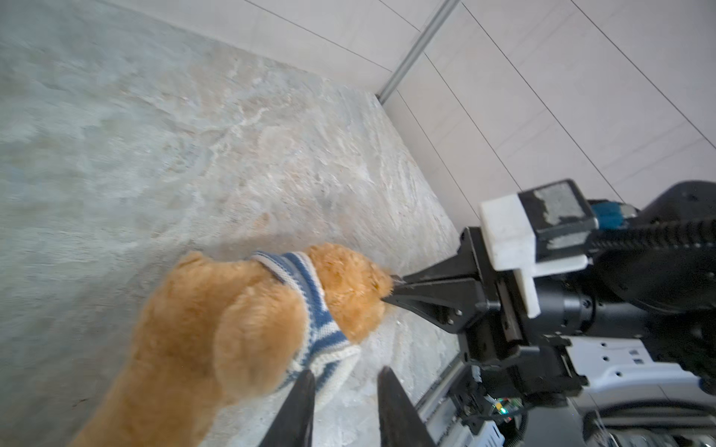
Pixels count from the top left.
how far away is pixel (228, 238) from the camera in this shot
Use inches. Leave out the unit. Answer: 12.6
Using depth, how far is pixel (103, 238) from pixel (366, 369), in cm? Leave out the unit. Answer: 33.3
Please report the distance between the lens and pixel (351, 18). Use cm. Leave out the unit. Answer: 61.2
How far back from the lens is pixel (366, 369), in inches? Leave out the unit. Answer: 13.6
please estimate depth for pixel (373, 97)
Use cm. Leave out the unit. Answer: 80.8
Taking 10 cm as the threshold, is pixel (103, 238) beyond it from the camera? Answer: Yes.
